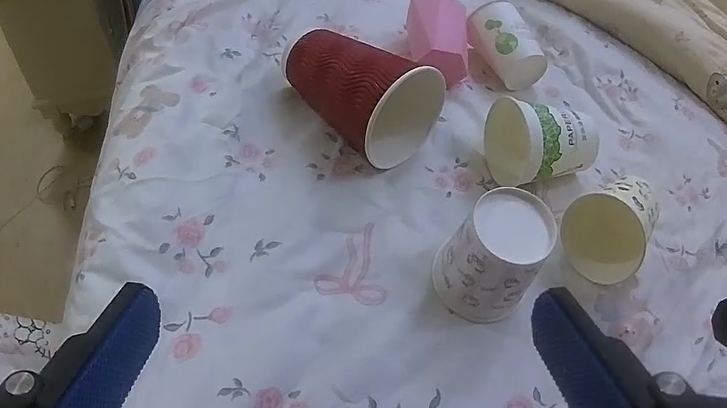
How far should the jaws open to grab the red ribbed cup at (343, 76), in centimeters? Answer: I'd estimate 7.4 centimeters.
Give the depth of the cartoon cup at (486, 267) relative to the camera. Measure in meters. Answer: It's roughly 0.235 meters from the lens.
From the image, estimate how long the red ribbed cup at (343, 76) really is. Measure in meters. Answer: My estimate is 0.133 meters.
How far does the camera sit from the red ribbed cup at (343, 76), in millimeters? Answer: The red ribbed cup at (343, 76) sits about 329 millimeters away.
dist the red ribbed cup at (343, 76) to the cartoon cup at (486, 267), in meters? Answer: It's about 0.175 meters.
